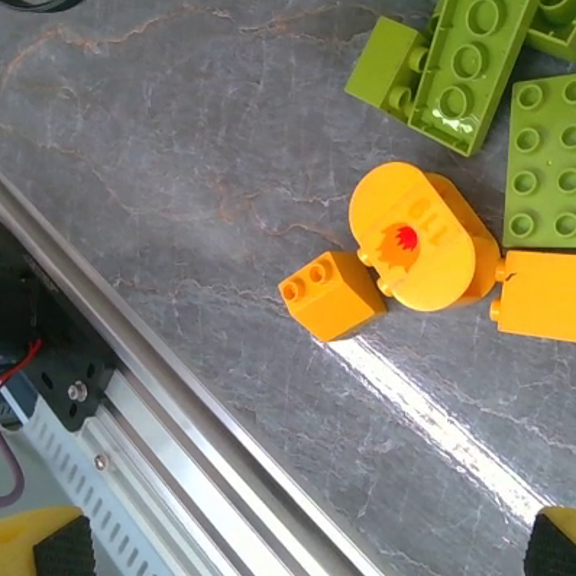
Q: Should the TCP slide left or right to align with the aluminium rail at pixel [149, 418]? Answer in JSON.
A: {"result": "left"}
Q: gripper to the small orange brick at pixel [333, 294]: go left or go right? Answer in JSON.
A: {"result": "right"}
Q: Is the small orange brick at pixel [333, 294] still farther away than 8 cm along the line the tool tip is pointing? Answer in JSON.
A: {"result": true}
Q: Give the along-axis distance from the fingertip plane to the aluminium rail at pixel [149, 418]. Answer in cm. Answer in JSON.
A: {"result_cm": 22.5}
